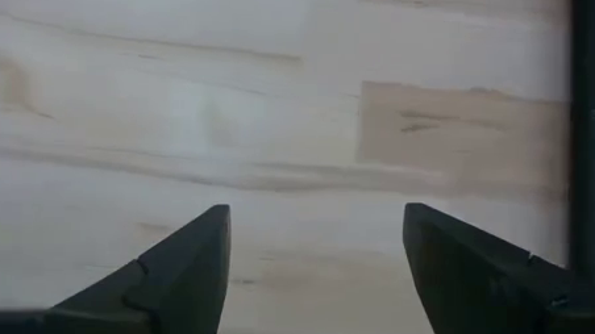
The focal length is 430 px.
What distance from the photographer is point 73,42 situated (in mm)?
223

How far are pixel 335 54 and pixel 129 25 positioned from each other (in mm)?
112

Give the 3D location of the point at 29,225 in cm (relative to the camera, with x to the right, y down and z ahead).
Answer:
(-13.6, 3.0, 21.1)

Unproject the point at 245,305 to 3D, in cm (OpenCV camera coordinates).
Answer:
(-2.6, 6.7, 21.1)

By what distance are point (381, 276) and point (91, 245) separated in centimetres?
14.5

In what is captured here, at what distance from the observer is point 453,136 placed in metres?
0.225

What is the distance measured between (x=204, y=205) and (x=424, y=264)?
0.461 feet

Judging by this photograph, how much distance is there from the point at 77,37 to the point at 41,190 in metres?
0.084

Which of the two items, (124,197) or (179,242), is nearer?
(179,242)

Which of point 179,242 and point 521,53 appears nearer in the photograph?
point 179,242

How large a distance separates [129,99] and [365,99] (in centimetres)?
12.4

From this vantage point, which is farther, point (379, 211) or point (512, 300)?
point (379, 211)

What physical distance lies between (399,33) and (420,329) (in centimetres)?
15.1

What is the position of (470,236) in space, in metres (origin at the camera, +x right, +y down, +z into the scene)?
(0.034, 0.013, 0.086)

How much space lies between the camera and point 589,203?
0.697 ft

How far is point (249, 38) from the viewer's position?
227 millimetres

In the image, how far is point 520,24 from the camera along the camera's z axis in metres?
0.234

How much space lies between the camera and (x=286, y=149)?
0.221 meters

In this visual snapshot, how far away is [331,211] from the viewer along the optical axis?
218 mm

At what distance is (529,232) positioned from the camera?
221 mm

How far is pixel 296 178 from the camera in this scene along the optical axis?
8.63 inches
